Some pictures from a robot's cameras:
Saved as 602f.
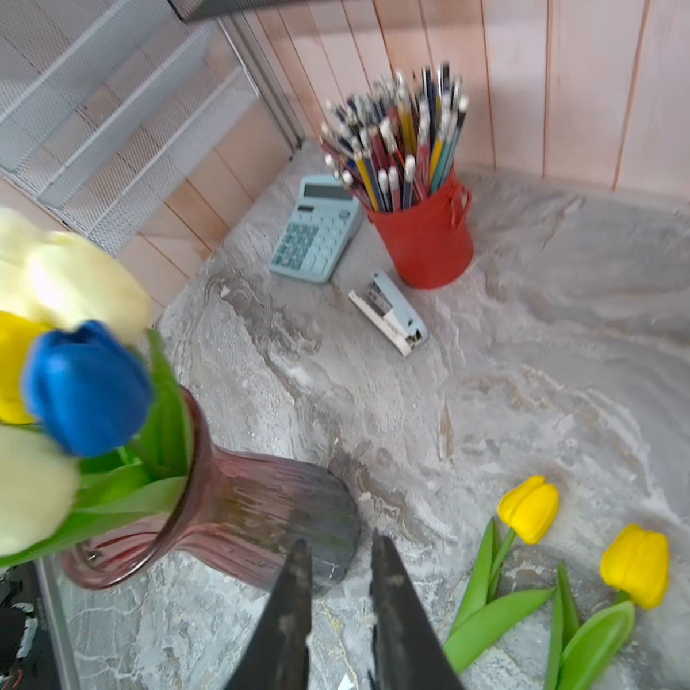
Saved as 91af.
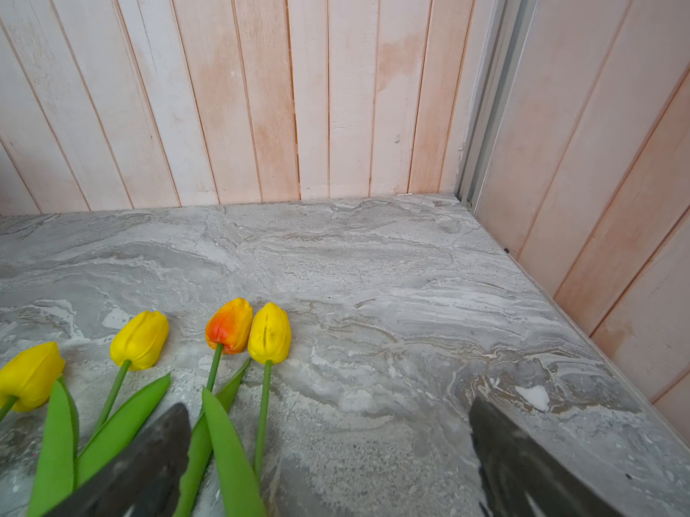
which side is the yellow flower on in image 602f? Right.
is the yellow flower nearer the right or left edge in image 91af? Left.
